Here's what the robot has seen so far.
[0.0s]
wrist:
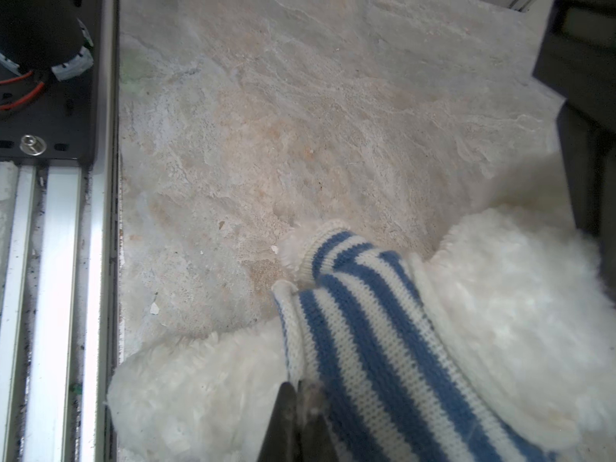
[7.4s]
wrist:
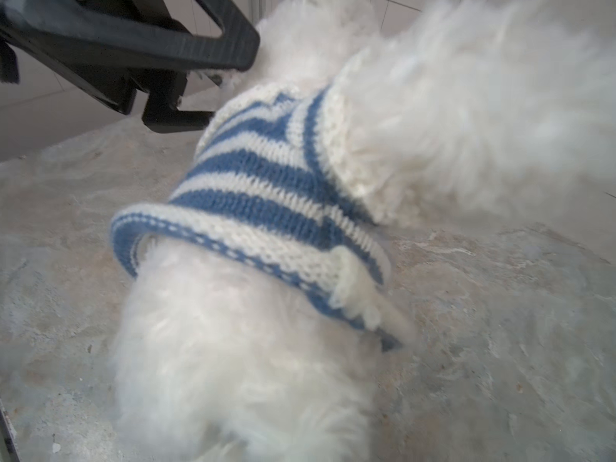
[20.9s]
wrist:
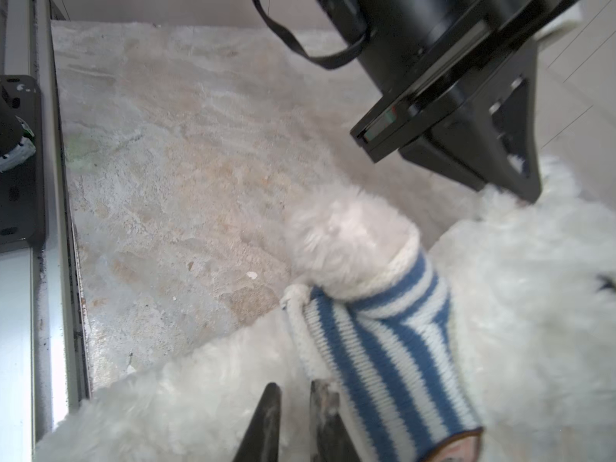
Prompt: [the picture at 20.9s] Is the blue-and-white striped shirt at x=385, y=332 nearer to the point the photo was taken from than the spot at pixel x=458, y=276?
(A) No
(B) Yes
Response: (B) Yes

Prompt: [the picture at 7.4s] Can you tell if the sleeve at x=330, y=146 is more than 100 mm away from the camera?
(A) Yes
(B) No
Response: (B) No

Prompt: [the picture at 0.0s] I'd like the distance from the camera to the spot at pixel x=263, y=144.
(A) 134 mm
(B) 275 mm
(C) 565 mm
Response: (B) 275 mm

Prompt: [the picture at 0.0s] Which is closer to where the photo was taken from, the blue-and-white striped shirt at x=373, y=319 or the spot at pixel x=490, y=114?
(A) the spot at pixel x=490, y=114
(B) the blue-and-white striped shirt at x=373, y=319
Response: (B) the blue-and-white striped shirt at x=373, y=319

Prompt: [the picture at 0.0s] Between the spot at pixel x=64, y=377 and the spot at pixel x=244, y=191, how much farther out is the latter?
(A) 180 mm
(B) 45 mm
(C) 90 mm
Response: (C) 90 mm

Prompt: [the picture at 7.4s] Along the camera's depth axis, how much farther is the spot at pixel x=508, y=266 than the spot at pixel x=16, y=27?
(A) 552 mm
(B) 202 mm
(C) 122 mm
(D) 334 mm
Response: (D) 334 mm

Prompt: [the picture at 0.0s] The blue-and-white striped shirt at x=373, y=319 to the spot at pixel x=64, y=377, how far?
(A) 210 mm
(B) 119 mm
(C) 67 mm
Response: (A) 210 mm

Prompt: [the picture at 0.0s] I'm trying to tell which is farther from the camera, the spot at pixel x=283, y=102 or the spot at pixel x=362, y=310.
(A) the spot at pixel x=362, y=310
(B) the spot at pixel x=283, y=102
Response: (B) the spot at pixel x=283, y=102

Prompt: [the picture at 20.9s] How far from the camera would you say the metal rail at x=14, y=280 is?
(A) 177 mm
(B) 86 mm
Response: (A) 177 mm

